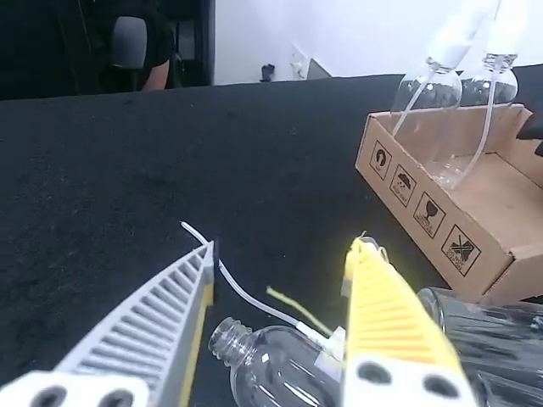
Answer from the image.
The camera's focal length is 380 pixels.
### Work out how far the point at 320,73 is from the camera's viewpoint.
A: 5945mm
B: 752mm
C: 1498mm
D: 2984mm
C

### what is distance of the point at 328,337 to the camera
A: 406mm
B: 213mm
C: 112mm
B

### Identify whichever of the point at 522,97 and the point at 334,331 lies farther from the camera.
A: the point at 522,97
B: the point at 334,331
A

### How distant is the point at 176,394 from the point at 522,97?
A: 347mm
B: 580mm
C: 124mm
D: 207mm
B

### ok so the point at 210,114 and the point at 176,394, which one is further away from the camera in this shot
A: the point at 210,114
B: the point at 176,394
A

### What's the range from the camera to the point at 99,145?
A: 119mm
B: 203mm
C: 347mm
C

